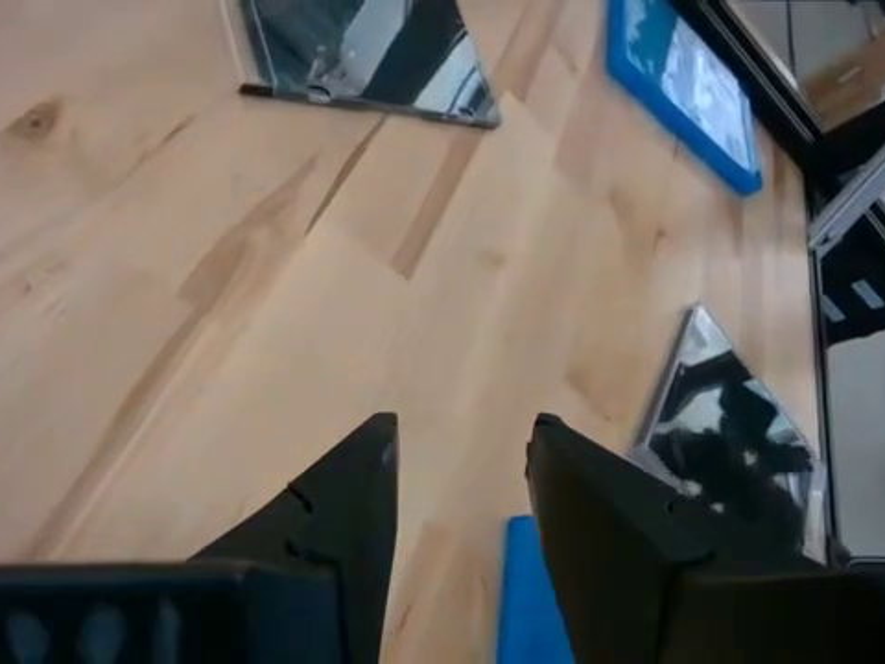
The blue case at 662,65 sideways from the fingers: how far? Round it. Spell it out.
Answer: Right eighteen centimetres
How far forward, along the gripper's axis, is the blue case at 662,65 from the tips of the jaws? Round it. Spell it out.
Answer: Forty centimetres
